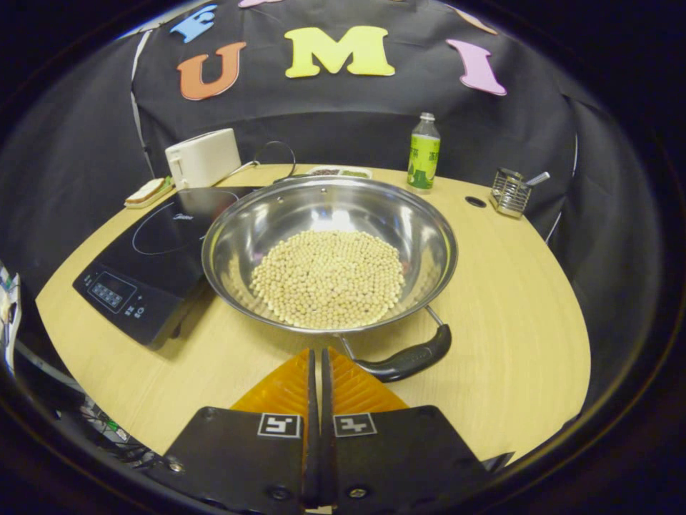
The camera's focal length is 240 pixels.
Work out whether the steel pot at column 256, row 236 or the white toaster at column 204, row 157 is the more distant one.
The white toaster
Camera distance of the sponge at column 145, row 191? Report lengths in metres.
0.480 m
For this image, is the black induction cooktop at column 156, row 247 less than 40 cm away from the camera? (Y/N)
Y
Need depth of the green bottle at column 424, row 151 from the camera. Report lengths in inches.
17.1 in
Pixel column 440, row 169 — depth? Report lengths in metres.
0.724 m
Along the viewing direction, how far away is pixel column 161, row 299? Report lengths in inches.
7.3 in
